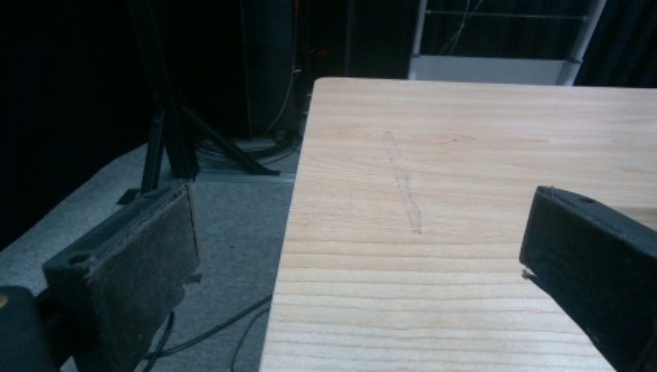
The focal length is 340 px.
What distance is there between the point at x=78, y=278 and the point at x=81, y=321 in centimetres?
0.9
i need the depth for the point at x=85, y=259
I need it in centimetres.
5.7
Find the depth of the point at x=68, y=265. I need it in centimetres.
5.5
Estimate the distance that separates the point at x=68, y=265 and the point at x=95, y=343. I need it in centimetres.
1.5
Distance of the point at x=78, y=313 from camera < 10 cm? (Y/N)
Y
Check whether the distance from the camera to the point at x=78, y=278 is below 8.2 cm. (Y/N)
Y
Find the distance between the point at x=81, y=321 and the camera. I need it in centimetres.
5.8
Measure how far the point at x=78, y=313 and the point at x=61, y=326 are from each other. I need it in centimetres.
0.3
